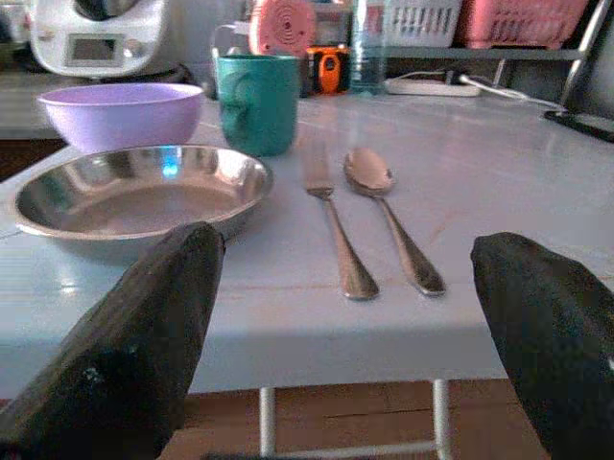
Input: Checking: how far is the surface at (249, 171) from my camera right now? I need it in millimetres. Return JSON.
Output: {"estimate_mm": 282}
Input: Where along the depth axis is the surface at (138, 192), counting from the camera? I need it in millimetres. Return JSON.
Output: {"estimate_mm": 292}
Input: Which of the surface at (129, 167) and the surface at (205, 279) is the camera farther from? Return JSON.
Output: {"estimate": "surface at (129, 167)"}
